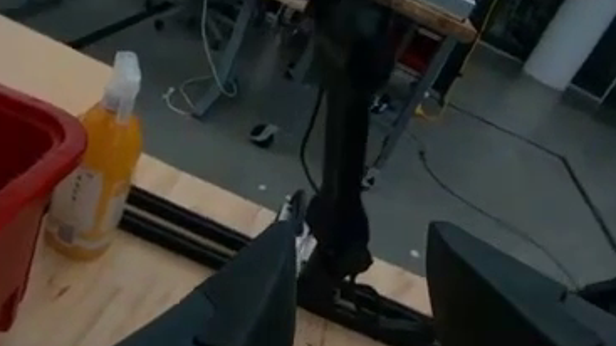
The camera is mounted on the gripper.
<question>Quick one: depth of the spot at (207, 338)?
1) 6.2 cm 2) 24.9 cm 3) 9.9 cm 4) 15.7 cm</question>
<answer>1</answer>
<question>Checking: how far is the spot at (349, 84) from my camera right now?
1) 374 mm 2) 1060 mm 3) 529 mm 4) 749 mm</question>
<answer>3</answer>
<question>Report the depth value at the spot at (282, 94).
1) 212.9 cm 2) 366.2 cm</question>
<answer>2</answer>
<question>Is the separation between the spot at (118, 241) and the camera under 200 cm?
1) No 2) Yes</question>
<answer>2</answer>
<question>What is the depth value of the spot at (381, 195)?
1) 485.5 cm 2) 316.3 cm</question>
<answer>2</answer>
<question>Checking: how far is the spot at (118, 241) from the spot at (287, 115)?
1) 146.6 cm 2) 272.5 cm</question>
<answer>2</answer>
